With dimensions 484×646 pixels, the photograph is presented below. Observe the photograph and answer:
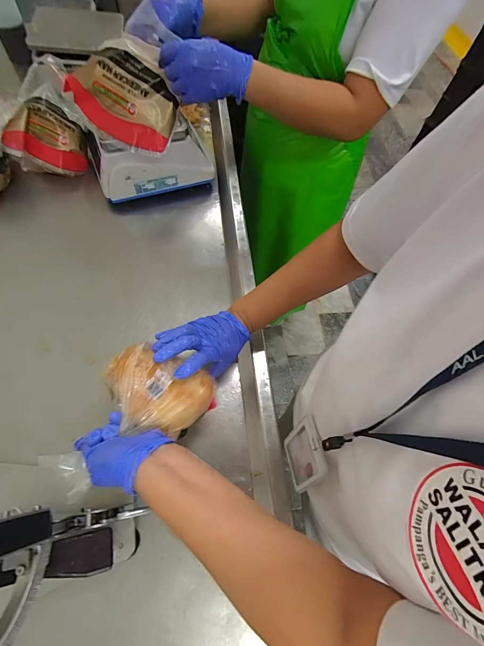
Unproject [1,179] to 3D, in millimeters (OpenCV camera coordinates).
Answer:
(-518, -309, 660)

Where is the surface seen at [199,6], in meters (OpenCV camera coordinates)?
(-0.083, -0.613, 0.593)

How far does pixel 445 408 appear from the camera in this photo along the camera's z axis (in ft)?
0.59

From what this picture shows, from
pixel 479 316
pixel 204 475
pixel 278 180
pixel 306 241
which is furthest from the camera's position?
pixel 306 241

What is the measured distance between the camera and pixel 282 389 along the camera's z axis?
54.15 inches

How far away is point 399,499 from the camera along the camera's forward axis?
0.21 meters

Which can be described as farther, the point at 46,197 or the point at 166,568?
the point at 46,197

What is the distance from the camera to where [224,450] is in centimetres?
50.1

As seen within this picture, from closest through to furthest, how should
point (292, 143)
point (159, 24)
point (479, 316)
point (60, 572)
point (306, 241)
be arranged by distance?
point (479, 316) → point (60, 572) → point (159, 24) → point (292, 143) → point (306, 241)

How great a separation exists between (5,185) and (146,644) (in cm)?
88.2

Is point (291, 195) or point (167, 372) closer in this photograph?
point (167, 372)

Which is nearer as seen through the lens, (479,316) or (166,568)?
(479,316)

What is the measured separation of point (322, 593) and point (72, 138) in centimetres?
89.8

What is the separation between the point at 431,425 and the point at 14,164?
93.6 cm

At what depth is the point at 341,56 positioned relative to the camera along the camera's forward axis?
0.54 meters

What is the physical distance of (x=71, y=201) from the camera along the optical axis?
73.8cm

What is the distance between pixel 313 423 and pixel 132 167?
2.030 ft

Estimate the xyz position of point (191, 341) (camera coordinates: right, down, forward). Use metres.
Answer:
(-0.072, 0.027, 0.434)

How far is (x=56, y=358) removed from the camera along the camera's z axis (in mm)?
535

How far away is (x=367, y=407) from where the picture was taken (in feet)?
0.82

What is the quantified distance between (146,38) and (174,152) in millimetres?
192

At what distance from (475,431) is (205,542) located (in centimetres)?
23.2

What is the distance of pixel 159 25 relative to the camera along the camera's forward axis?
0.56 meters
